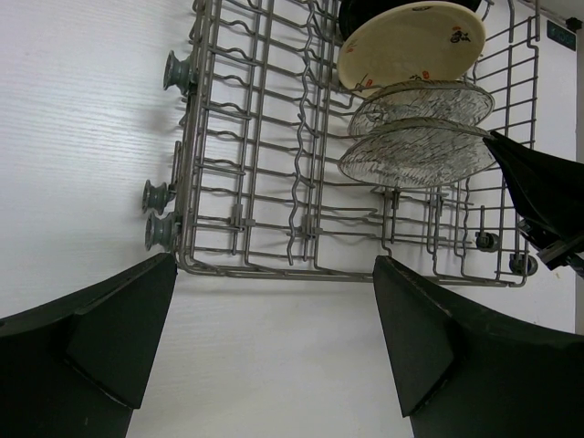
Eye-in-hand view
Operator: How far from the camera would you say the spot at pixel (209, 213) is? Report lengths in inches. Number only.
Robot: 14.2
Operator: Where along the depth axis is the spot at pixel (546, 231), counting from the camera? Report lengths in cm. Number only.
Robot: 27.6
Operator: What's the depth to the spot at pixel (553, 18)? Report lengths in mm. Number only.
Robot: 675
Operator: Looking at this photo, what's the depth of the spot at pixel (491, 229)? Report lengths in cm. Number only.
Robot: 50.6
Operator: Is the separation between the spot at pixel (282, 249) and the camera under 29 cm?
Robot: No.
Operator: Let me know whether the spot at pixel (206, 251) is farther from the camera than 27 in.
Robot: No.
